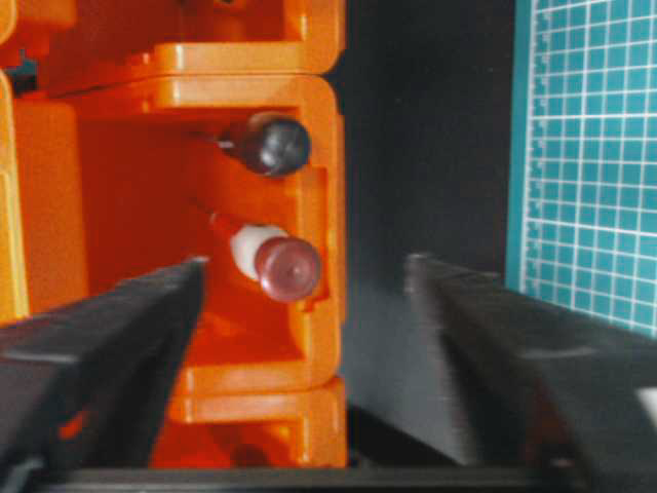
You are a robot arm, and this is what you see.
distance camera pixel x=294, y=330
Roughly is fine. It's roughly 23 cm from the lens.
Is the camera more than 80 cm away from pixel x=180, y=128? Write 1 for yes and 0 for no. 0
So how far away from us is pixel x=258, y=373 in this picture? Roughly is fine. Roughly 22 cm from the viewpoint.
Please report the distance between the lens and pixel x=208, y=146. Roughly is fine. 33 cm or so.
